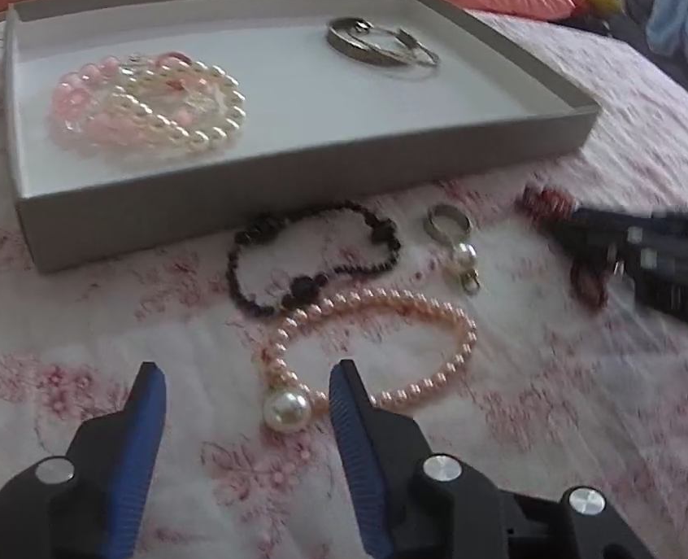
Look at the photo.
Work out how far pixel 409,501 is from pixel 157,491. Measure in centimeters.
~7.5 centimeters
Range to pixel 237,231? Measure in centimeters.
~17.8 centimeters
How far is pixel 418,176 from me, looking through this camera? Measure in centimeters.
~22.2 centimeters
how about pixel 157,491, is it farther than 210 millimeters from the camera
no
